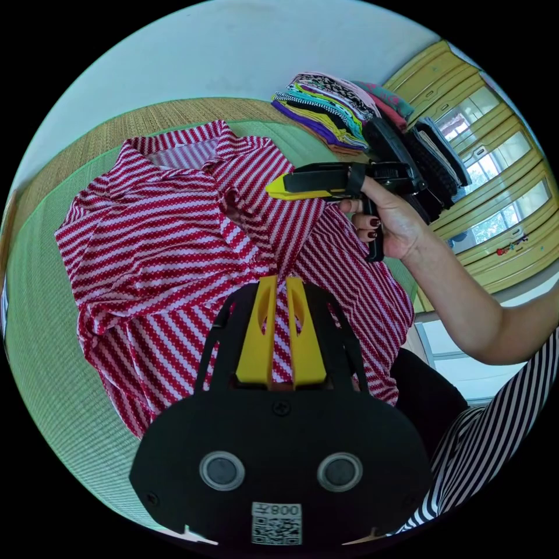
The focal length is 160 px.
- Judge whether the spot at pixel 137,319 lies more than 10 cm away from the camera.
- Yes.
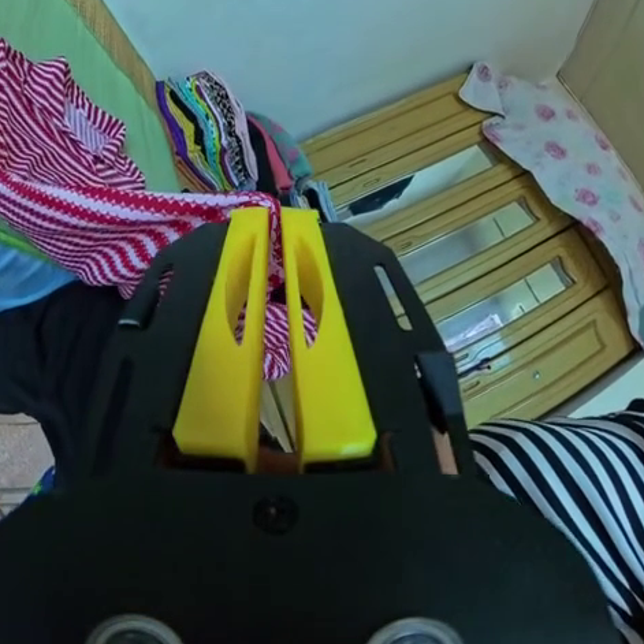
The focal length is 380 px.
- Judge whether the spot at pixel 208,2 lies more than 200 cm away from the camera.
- No.
